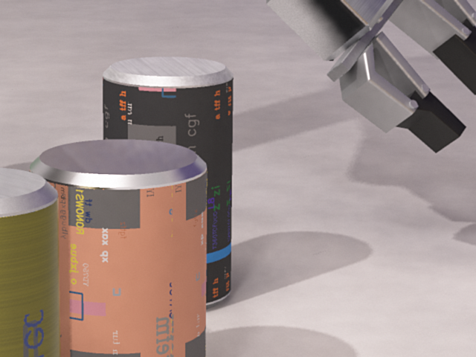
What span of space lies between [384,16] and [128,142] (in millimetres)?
226

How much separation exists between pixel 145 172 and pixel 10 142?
0.565 metres

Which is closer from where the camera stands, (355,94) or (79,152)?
(79,152)

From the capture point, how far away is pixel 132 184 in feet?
2.142

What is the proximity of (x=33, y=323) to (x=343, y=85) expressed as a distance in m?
0.372

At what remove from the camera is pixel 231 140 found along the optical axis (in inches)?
32.77

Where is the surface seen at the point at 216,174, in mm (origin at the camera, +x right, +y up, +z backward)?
(-11, 2, -820)

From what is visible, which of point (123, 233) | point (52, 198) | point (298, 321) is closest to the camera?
point (52, 198)

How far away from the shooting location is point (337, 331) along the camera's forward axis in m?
0.808

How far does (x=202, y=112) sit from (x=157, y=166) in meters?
0.141

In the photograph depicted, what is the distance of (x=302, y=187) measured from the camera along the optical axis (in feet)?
3.567

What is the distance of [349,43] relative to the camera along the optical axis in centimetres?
87.3

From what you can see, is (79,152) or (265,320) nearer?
(79,152)

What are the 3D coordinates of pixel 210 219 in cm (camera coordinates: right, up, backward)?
(-1.4, -2.1, -82.3)

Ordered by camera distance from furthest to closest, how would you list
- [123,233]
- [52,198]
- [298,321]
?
[298,321] → [123,233] → [52,198]

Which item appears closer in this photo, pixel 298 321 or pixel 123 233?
pixel 123 233

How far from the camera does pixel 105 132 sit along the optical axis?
82.5 centimetres

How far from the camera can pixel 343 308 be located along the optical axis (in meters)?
0.843

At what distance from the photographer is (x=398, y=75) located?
0.871 meters

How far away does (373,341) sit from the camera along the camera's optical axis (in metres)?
0.794

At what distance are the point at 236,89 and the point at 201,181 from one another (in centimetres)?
75.0

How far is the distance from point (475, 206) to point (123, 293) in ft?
1.420

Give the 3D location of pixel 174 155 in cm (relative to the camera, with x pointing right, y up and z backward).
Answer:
(-2.7, 1.0, -68.8)
